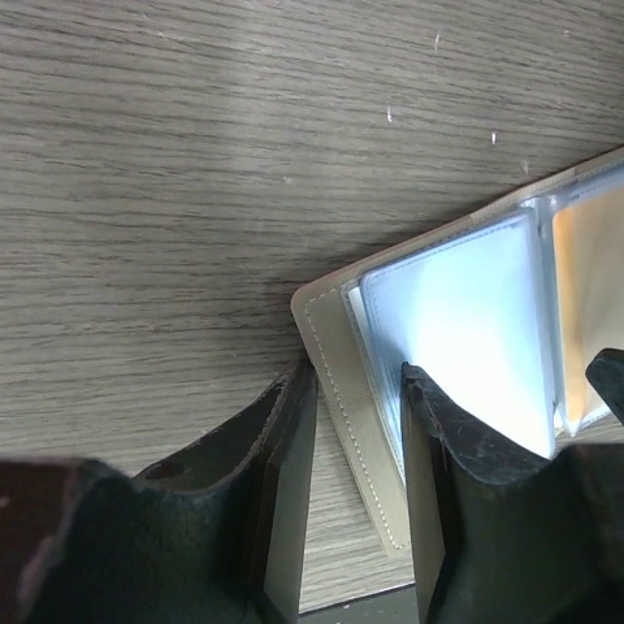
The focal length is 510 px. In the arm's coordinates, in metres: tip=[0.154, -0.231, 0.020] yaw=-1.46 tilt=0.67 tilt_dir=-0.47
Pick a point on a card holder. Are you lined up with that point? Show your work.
Card holder: pixel (503, 299)
Spot straight below the gripper: (355, 376)
Gap right in the image ≈ 0.047 m
Gap up in the image ≈ 0.020 m
Image right, in the arm's axes = (cos(yaw), sin(yaw)) = (cos(-1.46), sin(-1.46)) = (0.111, -0.994)
Image up, in the arm's axes = (-sin(yaw), cos(yaw)) = (0.994, 0.111)
Move = gap right × image right + gap up × image up = 0.047 × (0.111, -0.994) + 0.020 × (0.994, 0.111) = (0.025, -0.044) m
New position = tip + move = (0.154, -0.231) + (0.025, -0.044) = (0.179, -0.275) m
Length of the move = √(0.025² + (-0.044)²) = 0.051 m
Lined up (within 0.02 m)? 0.051 ≥ 0.02, so no
